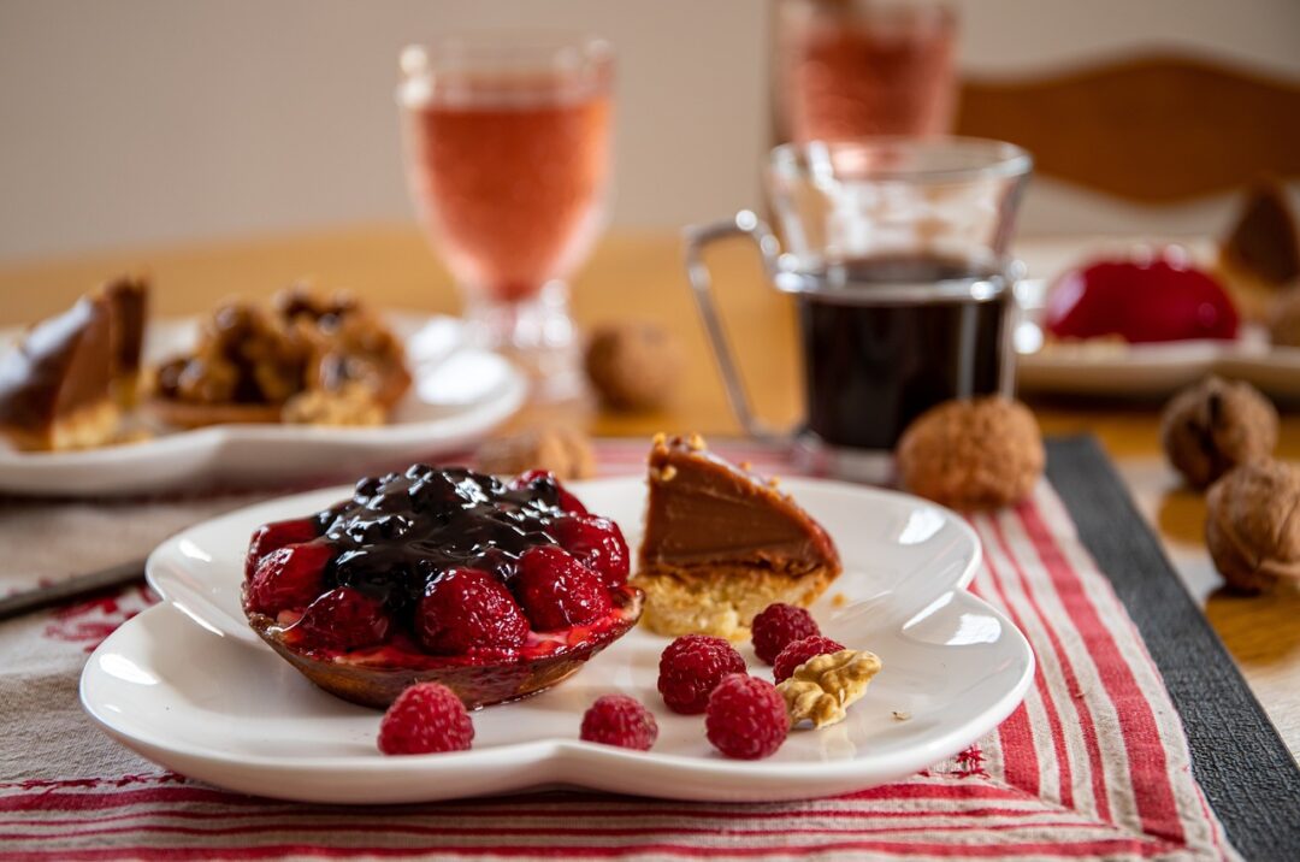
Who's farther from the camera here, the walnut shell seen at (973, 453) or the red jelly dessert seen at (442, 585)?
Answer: The walnut shell
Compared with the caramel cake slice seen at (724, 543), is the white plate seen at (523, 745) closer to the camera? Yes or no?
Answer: Yes
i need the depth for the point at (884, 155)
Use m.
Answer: About 0.689 m
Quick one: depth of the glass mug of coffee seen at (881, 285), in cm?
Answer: About 66.3 cm
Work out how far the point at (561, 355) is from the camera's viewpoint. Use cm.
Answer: About 81.3 cm
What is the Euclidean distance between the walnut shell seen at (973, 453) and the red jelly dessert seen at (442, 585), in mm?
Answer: About 197 mm
